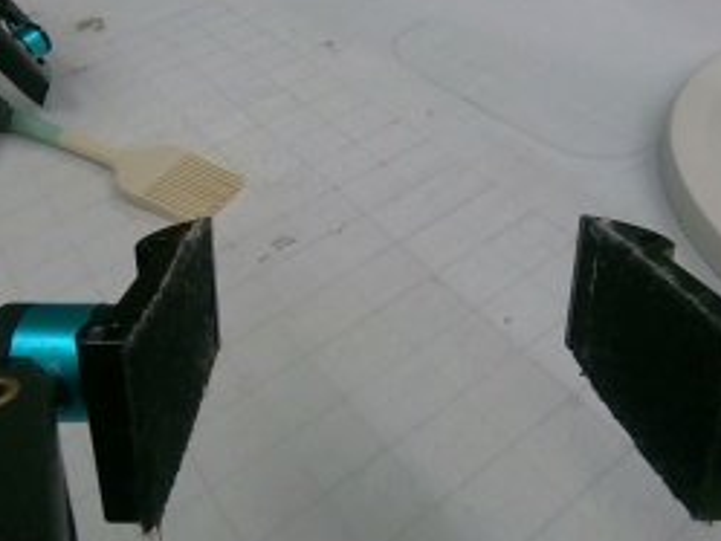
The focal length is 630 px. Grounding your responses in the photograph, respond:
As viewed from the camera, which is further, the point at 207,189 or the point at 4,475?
the point at 207,189

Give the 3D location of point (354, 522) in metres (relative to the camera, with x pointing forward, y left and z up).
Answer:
(0.162, 0.002, -0.063)

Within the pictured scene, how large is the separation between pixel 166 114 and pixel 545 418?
0.715 feet

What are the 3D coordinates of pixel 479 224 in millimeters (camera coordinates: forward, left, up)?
(228, -42, 17)

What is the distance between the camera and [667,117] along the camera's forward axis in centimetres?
24.9

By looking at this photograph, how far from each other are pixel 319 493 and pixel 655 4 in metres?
0.30

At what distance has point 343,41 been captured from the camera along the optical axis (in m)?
0.33

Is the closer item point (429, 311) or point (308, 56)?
point (429, 311)

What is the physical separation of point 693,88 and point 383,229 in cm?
14.0

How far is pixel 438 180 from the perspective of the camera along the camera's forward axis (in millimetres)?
246

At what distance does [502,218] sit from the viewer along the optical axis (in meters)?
0.23

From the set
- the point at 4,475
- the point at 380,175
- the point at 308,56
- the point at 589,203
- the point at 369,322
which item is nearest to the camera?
the point at 4,475

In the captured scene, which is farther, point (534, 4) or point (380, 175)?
point (534, 4)

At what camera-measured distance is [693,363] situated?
0.08 m

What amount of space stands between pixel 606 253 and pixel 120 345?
0.07 metres

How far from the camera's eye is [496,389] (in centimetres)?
18.4

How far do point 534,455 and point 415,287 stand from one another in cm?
6.5

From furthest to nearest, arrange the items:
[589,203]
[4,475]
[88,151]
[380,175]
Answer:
[88,151]
[380,175]
[589,203]
[4,475]

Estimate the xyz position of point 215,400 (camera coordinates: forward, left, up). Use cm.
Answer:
(18.8, 4.3, -3.9)

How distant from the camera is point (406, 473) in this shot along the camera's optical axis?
16.9 centimetres

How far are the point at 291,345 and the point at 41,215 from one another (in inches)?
5.07

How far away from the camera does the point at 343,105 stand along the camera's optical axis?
28.7 cm

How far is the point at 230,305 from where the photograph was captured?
212 millimetres
